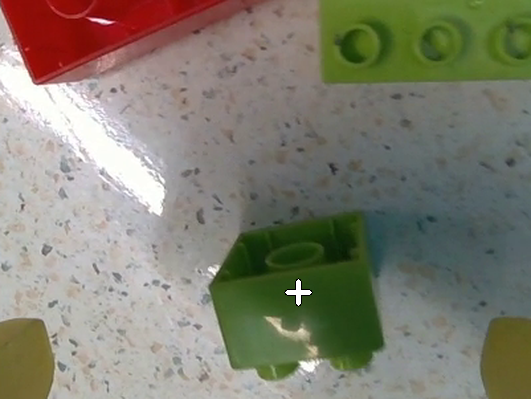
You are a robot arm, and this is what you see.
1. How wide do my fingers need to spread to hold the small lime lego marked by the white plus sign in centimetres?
Around 3.0 cm, I'd say.
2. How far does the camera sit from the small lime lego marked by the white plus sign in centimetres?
9.9 cm from the camera.
